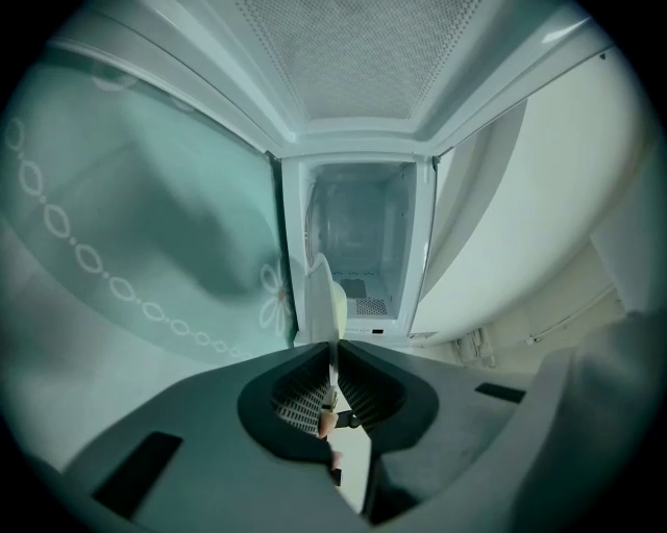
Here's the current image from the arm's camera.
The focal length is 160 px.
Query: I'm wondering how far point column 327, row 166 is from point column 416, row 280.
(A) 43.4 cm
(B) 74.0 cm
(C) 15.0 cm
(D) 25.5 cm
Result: D
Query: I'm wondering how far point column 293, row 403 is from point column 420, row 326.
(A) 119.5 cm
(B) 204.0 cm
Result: B
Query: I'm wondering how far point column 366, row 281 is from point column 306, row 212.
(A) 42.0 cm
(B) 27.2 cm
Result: B
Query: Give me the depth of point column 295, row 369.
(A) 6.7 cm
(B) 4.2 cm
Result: A
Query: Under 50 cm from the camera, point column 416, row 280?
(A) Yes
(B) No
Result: A
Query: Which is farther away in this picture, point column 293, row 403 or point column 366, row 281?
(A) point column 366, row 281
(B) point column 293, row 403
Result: A
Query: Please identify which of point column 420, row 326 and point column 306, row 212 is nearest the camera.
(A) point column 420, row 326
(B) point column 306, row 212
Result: B
